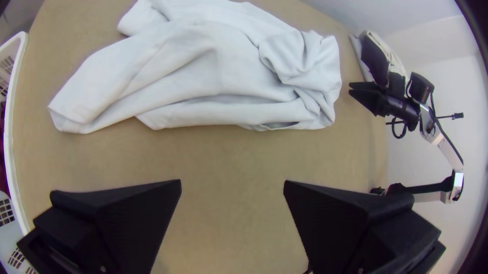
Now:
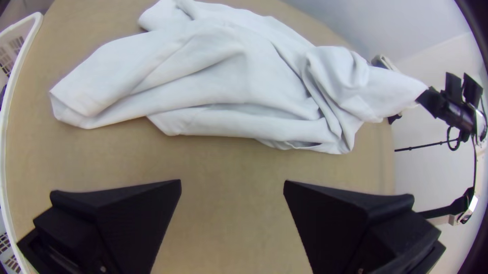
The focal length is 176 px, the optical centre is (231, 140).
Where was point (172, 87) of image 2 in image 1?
[153, 88]
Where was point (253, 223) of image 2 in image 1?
[238, 199]
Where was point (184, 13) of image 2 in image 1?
[159, 13]
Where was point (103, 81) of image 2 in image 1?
[94, 91]
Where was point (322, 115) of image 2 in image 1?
[297, 96]
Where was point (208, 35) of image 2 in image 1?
[179, 37]
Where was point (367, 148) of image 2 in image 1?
[354, 124]
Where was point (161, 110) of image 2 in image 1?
[147, 109]
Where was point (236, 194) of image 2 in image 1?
[220, 174]
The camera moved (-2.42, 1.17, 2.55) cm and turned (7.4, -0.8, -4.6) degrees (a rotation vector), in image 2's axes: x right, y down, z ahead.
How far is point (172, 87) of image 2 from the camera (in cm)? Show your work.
In image 1: (153, 88)
Lens distortion: too large to triangulate
Depth ≈ 17.3 cm
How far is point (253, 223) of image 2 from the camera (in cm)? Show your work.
In image 1: (238, 199)
Lens distortion: too large to triangulate
Depth ≈ 22.3 cm
